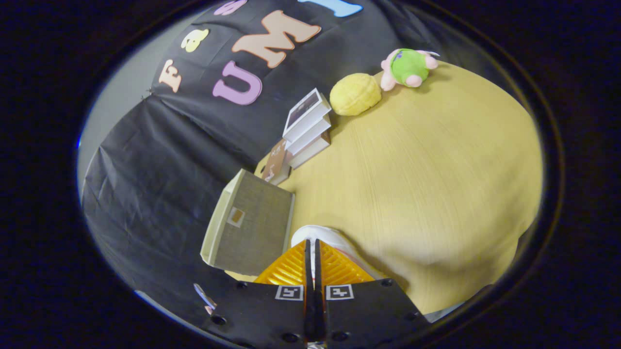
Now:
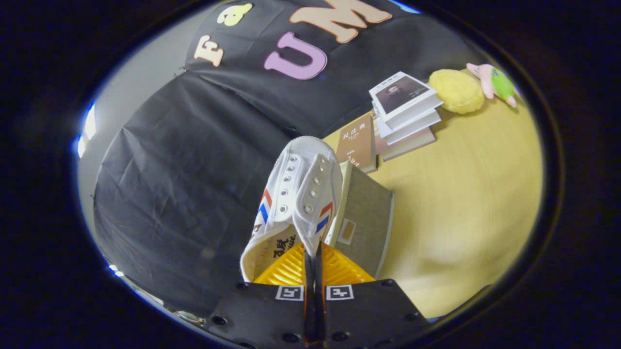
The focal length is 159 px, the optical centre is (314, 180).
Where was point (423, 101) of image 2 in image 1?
[311, 112]
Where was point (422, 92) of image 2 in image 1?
[313, 105]
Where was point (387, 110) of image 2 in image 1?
[288, 125]
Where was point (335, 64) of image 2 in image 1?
[269, 88]
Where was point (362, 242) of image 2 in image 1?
[254, 227]
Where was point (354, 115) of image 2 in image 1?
hidden
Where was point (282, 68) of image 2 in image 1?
[226, 95]
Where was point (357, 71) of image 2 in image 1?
[287, 94]
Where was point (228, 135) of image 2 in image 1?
[183, 158]
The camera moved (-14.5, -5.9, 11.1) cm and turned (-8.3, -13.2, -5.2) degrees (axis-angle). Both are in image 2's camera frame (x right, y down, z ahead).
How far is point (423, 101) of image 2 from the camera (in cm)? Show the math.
Match in image 1: (311, 112)
Lens distortion: too large to triangulate
Estimated depth ≈ 26.2 cm
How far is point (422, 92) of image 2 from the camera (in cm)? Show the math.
Match in image 1: (313, 105)
Lens distortion: too large to triangulate
Estimated depth ≈ 26.5 cm
